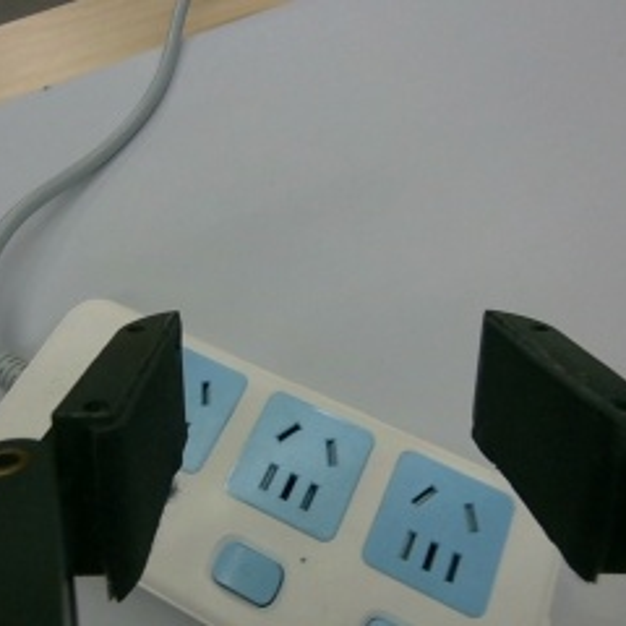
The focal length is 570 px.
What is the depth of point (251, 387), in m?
0.175
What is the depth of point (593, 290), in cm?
22.6
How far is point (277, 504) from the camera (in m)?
0.158
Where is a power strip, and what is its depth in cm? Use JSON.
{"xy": [335, 525], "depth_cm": 15.5}
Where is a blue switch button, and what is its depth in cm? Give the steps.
Position in the image: (246, 569)
Edge pixels: (217, 556), (277, 589)
Apparent span = √((277 - 217)² + (589 - 556)²) = 68 px
Real span ≈ 1.8 cm
Distance = focal length × real span / apparent span = 570 × 1.8 / 68 = 15.1 cm
